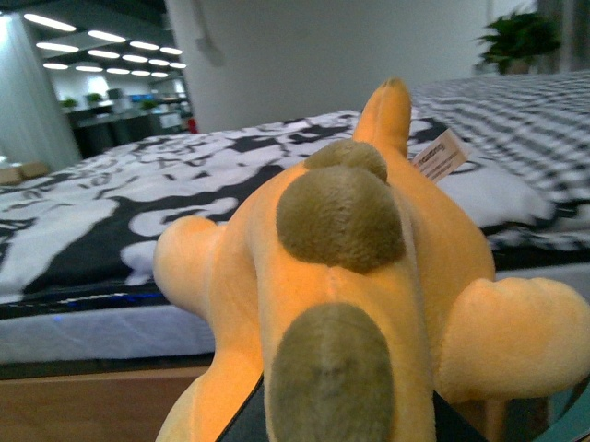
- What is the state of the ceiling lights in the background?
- Switched on
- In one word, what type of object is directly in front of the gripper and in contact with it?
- Plush
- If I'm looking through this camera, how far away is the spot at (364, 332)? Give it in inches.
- roughly 2.3 inches
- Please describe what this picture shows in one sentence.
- An orange-yellow plush toy with dark brownish-grey patches appears close to the camera, in front of a surface covered with black and white patterned fabric, with an office-like area in the background.
